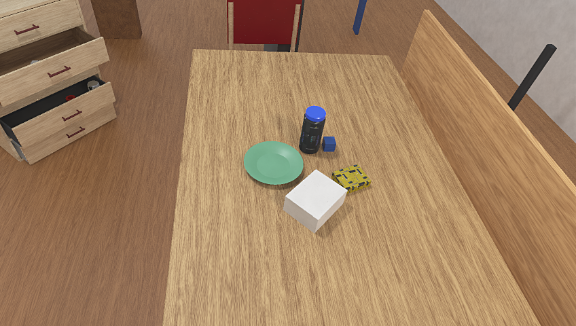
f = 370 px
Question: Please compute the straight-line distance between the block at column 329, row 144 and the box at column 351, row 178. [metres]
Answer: 0.141 metres.

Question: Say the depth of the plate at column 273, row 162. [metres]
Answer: 1.099 metres.

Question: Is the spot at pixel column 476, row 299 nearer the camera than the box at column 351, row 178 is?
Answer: Yep.

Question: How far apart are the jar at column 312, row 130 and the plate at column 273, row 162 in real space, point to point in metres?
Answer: 0.150 metres.

